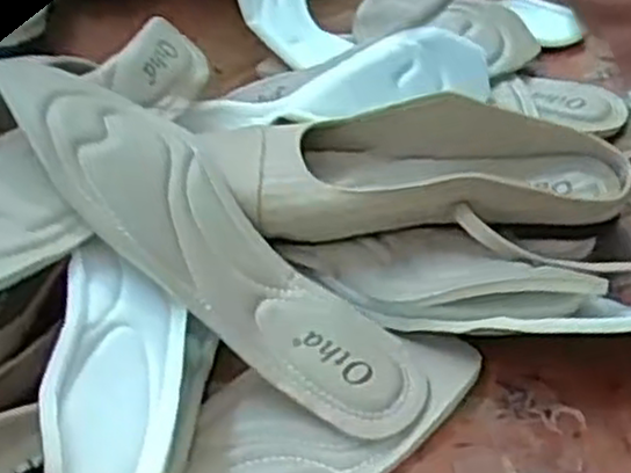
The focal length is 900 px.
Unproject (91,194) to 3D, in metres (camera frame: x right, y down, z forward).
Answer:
(-0.100, -0.019, 0.401)

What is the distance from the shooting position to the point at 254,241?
43.3 centimetres

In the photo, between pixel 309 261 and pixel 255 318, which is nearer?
pixel 255 318

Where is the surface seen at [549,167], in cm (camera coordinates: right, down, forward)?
(13.4, -4.0, 51.0)

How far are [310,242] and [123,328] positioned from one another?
120 millimetres

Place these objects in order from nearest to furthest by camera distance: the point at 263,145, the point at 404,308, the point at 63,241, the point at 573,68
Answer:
the point at 63,241 < the point at 404,308 < the point at 263,145 < the point at 573,68

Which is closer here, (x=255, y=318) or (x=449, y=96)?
(x=255, y=318)

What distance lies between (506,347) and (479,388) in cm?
2.5

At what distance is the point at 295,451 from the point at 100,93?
8.07 inches

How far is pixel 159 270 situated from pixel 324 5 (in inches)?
16.83

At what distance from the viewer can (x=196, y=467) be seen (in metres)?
0.393

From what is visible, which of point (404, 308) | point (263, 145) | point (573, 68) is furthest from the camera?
point (573, 68)

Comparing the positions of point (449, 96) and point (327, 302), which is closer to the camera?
point (327, 302)

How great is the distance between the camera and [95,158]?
41.6 cm

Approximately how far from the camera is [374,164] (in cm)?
53.4

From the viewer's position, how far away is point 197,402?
0.415m

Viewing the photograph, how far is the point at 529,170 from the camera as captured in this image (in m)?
0.521

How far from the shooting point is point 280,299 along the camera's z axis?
0.419 meters

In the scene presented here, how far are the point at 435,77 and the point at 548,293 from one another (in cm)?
21.9

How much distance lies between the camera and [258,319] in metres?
0.411

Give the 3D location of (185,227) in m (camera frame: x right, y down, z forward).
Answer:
(-0.060, -0.004, 0.416)

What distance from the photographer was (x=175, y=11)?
786mm
